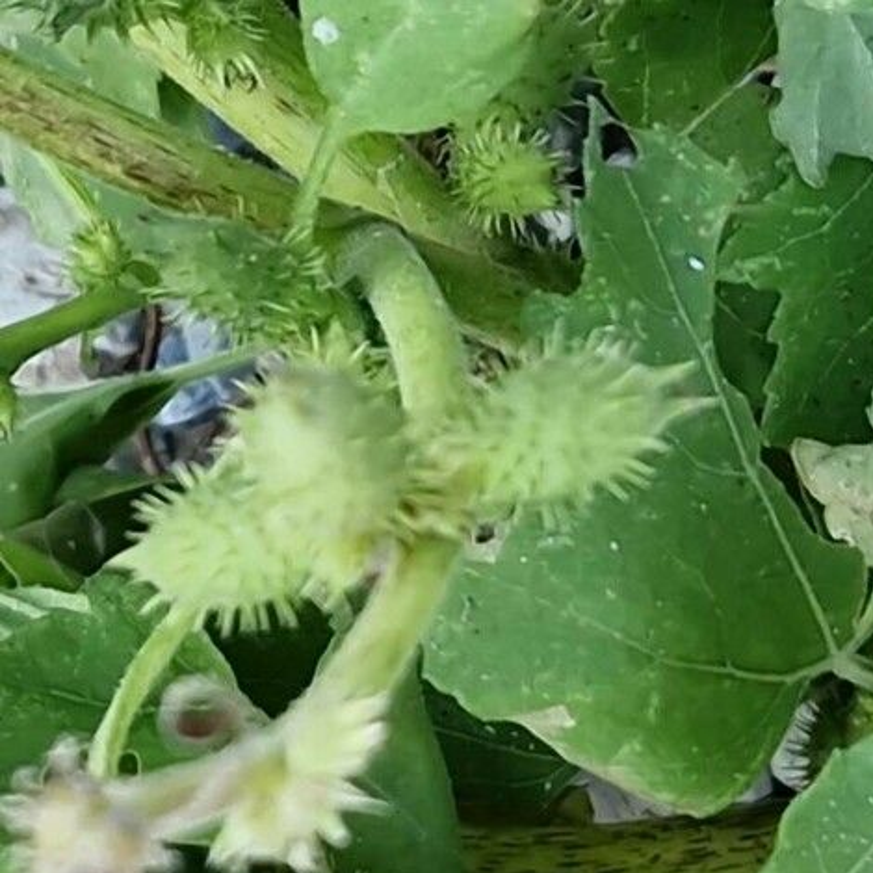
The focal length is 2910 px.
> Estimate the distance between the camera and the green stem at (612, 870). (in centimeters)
33.9cm
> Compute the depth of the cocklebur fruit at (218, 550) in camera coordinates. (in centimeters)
23.3cm
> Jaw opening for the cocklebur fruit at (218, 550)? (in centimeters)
1.5cm
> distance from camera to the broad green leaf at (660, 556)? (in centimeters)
30.2cm
